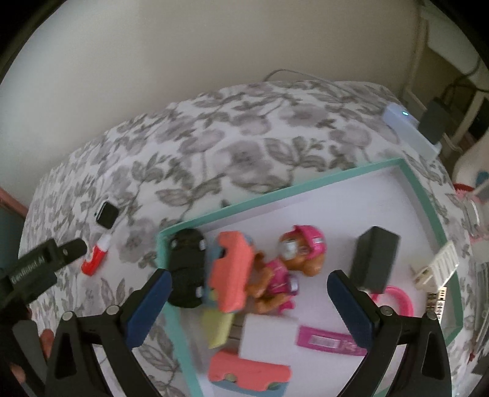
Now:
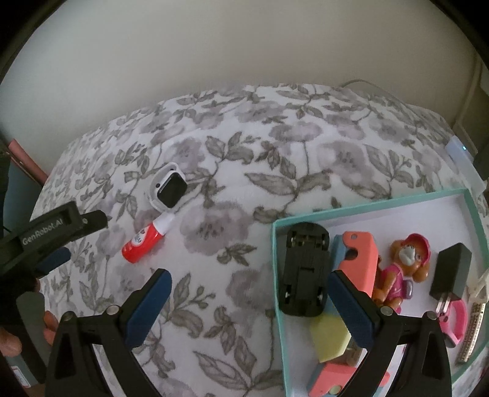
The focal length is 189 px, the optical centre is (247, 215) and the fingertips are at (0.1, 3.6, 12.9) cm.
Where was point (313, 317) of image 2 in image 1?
[193, 308]
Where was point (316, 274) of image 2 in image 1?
[191, 272]
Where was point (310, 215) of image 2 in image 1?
[189, 222]
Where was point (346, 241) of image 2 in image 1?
[220, 241]
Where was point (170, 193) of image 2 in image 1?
[110, 216]
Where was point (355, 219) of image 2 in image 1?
[239, 218]
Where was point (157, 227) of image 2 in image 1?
[100, 246]
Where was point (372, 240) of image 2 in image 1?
[241, 238]
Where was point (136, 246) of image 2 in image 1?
[89, 263]
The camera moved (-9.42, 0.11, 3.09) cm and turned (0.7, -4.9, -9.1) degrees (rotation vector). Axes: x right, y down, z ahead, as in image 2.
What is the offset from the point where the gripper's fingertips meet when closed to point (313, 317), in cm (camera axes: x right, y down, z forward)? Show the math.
Same point in image 1: (193, 308)
Lens distortion: too large to triangulate
Estimated depth ≈ 11.5 cm
Right of the camera ≈ 4.7 cm
Down from the camera ≈ 7.3 cm
Offset = (right, down, depth) - fingertips = (4.7, 7.3, 11.5) - (0.1, 3.6, 12.9) = (4.6, 3.7, -1.4) cm
Between the fingers? no
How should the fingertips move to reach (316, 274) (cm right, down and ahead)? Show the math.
Same point in image 1: (191, 272)
Lens distortion: too large to triangulate
Estimated depth ≈ 12.6 cm
Right of the camera ≈ 5.0 cm
Down from the camera ≈ 4.3 cm
Offset = (right, down, depth) - fingertips = (5.0, 4.3, 12.6) - (0.1, 3.6, 12.9) = (4.9, 0.7, -0.3) cm
Between the fingers? maybe
